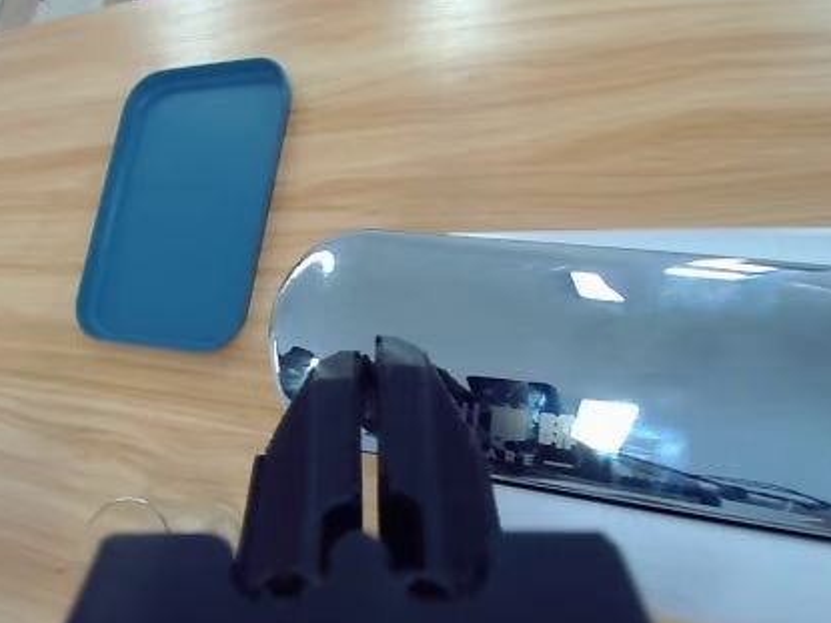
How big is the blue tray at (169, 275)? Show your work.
Actual size: about 24.0 cm
Edge pixels: (152, 346), (215, 64)
Size in the image = sqrt((215 - 152)^2 + (346 - 64)^2) = 289 px
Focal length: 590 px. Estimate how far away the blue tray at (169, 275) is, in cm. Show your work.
Depth = focal length * actual size / size in the image = 590 * 24.0 / 289 = 49.0 cm
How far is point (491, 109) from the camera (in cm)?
39.2
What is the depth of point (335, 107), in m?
0.443
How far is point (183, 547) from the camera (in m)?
0.062
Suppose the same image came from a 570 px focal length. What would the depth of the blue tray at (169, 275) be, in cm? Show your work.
Depth = focal length * actual size / size in the image = 570 * 24.0 / 289 = 47.3 cm
